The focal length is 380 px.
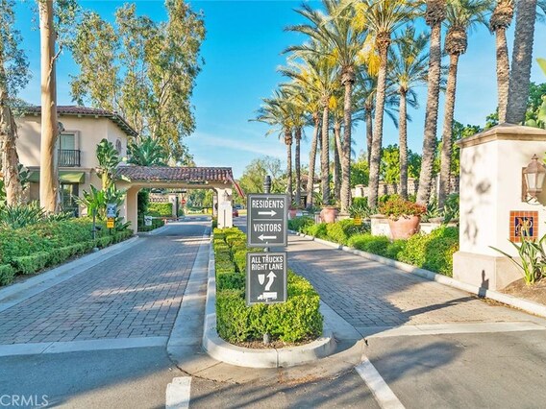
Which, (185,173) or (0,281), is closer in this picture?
(0,281)

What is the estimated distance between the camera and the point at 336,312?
21.7ft

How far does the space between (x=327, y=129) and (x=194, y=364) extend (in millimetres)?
26000

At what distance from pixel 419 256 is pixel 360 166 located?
161ft

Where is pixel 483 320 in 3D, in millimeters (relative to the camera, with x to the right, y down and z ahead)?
(3409, 1881, 6161)

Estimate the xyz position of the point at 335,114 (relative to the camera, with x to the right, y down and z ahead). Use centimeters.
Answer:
(543, -786, 3334)

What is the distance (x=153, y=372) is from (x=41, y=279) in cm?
656

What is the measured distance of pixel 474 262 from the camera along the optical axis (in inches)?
323

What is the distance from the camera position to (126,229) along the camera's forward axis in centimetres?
2050

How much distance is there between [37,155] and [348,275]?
2287 cm

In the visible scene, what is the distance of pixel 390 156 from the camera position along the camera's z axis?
50.1 meters

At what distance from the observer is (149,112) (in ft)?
111

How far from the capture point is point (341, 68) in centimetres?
2420

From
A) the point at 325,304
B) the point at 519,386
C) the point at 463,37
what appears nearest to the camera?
the point at 519,386

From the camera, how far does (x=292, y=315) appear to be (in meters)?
4.79

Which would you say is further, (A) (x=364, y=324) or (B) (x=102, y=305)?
(B) (x=102, y=305)

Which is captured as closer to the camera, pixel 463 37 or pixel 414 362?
pixel 414 362

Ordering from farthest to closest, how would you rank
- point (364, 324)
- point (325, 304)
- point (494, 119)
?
point (494, 119), point (325, 304), point (364, 324)

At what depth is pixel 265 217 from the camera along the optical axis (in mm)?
5040

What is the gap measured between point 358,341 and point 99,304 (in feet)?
15.9

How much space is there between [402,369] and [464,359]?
0.87 meters

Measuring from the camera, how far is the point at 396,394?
12.5 feet

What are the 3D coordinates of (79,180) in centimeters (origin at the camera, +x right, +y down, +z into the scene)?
(-1187, -144, 2347)
